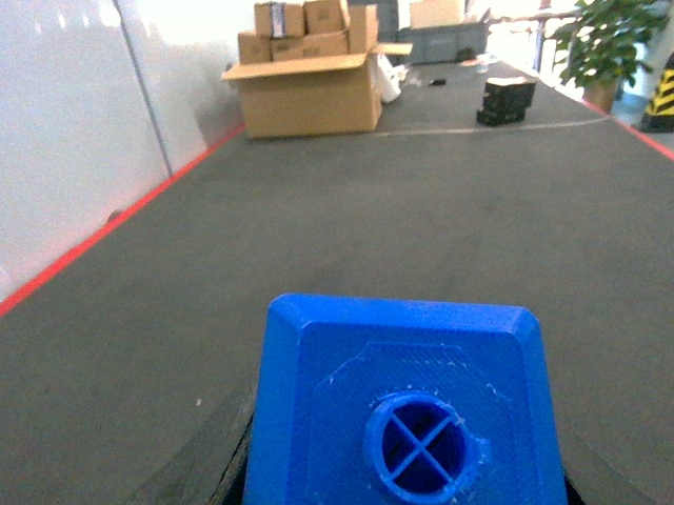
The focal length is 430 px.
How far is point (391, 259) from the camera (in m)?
0.69
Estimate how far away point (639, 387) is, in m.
0.43
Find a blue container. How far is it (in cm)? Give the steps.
Position in the image: (394, 402)
Endpoints: (258, 399), (550, 399)
Size in pixels = 550 − 258 = 292 px
True size ≈ 4.6 cm
Depth = focal length × true size / size in pixels = 430 × 4.6 / 292 = 6.8 cm
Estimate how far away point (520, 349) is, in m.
0.07
